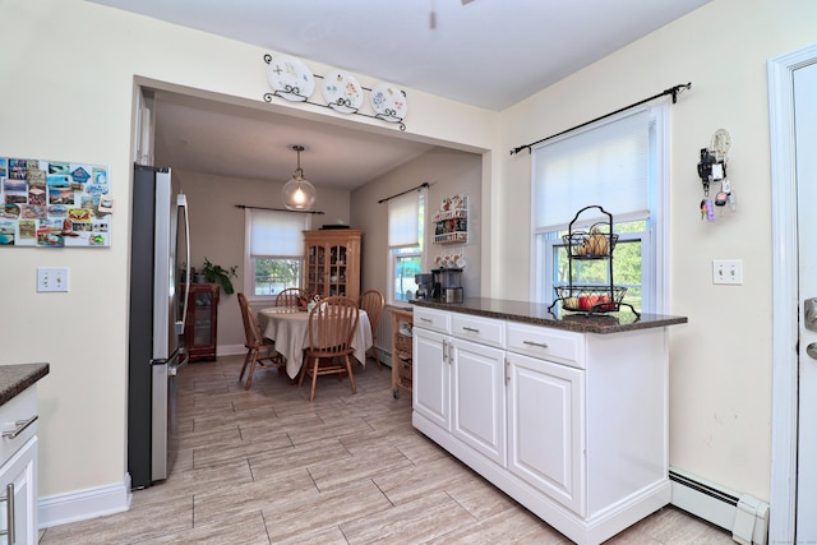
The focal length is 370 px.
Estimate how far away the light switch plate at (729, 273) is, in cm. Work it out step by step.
Opposite edges: (712, 272), (743, 272)
Actual span ≈ 14.6 cm
Span in the image = 743 - 712 = 31 px
Distance = focal length * actual span / span in the image = 370 * 14.6 / 31 = 174.3 cm
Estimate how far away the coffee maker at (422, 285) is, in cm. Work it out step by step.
Opposite edges: (424, 273), (424, 299)
Actual span ≈ 24.3 cm
Span in the image = 299 - 273 = 26 px
Distance = focal length * actual span / span in the image = 370 * 24.3 / 26 = 345.8 cm
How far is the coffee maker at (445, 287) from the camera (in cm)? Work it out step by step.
Opposite edges: (448, 268), (448, 303)
Actual span ≈ 32.5 cm
Span in the image = 303 - 268 = 35 px
Distance = focal length * actual span / span in the image = 370 * 32.5 / 35 = 343.6 cm
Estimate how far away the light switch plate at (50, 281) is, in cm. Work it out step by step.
Opposite edges: (36, 280), (69, 280)
Actual span ≈ 15.5 cm
Span in the image = 69 - 36 = 33 px
Distance = focal length * actual span / span in the image = 370 * 15.5 / 33 = 173.8 cm
